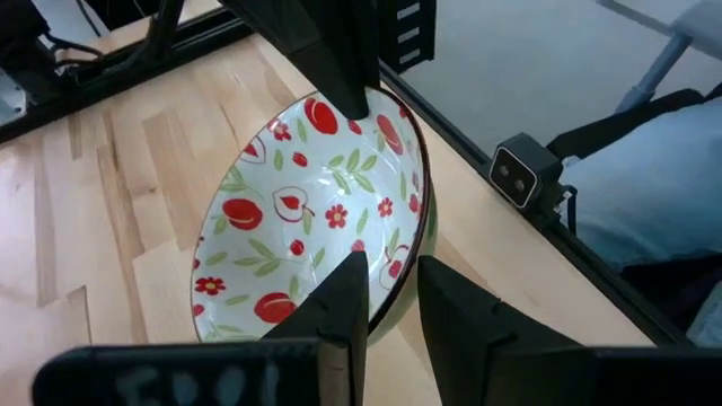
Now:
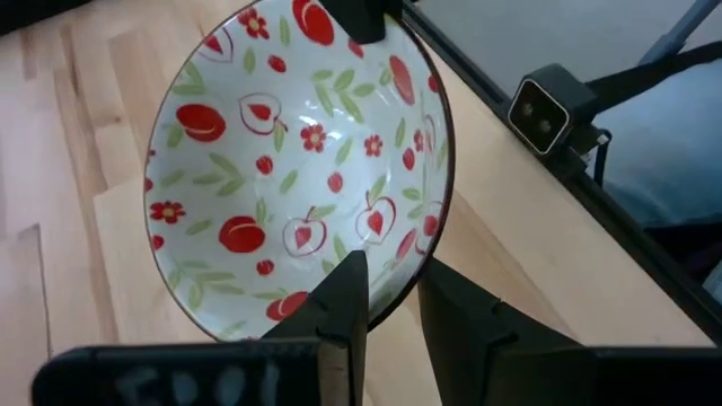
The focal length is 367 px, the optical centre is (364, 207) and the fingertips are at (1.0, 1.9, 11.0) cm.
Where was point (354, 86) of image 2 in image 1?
[362, 162]
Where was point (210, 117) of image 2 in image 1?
[250, 209]
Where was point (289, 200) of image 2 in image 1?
[318, 274]
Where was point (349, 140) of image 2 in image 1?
[365, 210]
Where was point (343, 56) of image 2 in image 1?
[348, 139]
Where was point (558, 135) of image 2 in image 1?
[531, 193]
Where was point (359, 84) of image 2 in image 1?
[364, 159]
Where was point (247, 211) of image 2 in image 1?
[281, 288]
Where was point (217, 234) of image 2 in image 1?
[253, 306]
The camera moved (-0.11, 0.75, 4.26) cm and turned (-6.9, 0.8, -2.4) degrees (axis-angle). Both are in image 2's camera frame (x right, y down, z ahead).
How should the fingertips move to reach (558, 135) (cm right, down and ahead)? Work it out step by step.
In image 1: (531, 193)
Lens distortion: small
Corrected for the turn = (531, 193) rotated by (6.9, -0.8, 2.4) degrees = (528, 156)
Shift in x = 528 - 558 = -30 px
Pixels from centre = 528 - 364 = 164 px
Depth = (focal length * move right - pixels from centre * move ahead) / shift = (367 * (-0.11) - 164 * 4.26) / (-30) = (-40.37 - 698.64) / (-30) = -739.01 / (-30) = 24.6 cm
Right of the camera: about 13.2 cm
Down from the camera: about -4.8 cm
Offset = (right, down, depth) - fingertips = (13.2, -4.8, 24.6) - (1.0, 1.9, 11.0) = (12.2, -6.7, 13.6) cm
Between the fingers? no
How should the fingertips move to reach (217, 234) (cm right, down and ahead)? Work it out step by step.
In image 1: (253, 306)
Lens distortion: small
Corrected for the turn = (253, 306) rotated by (6.9, -0.8, 2.4) degrees = (247, 255)
Shift in x = 247 - 217 = 30 px
Pixels from centre = 247 - 364 = -117 px
Depth = (focal length * move right - pixels from centre * move ahead) / shift = (367 * (-0.11) - (-117) * 4.26) / 30 = (-40.37 - (-498.42)) / 30 = 458.05 / 30 = 15.3 cm
Right of the camera = (x - centre x) * depth / focal length = (217 - 364) * 15.3 / 367 = -6.1 cm
Down from the camera = (y - centre y) * depth / focal length = (234 - 207) * 15.3 / 367 = 1.1 cm
Offset = (right, down, depth) - fingertips = (-6.1, 1.1, 15.3) - (1.0, 1.9, 11.0) = (-7.1, -0.8, 4.3) cm
Between the fingers? no
